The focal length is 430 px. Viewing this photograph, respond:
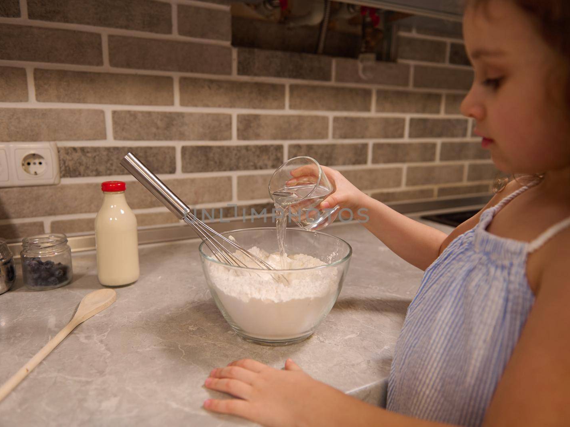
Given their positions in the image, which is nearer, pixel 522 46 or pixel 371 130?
pixel 522 46

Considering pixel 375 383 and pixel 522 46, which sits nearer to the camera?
pixel 522 46

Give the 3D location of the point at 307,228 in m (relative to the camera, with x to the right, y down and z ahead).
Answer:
(0.04, 0.03, 0.77)

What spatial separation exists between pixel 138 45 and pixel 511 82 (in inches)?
32.4

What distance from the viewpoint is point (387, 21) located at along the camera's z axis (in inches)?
50.5

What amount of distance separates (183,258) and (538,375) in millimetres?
777

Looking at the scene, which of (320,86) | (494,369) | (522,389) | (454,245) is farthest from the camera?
(320,86)

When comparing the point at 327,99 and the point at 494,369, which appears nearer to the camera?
the point at 494,369

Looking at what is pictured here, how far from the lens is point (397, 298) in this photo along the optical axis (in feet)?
2.68

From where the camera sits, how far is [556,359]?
15.6 inches

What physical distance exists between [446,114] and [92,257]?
4.02 feet

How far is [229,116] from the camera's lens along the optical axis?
1118 millimetres

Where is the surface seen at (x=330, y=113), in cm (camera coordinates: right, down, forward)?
(13, -30, 127)

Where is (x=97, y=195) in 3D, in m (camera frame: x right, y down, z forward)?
(-0.45, -0.04, 1.01)

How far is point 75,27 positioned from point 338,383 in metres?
0.89

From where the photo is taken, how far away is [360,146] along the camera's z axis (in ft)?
4.42

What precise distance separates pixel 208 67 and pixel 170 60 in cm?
9

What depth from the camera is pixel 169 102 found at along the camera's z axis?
1.04 m

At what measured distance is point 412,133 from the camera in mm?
1440

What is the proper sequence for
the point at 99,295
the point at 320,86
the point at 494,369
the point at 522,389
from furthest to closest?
the point at 320,86
the point at 99,295
the point at 494,369
the point at 522,389

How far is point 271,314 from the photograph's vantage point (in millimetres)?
591

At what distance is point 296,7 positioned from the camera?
112 cm

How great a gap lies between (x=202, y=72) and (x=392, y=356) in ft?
2.60
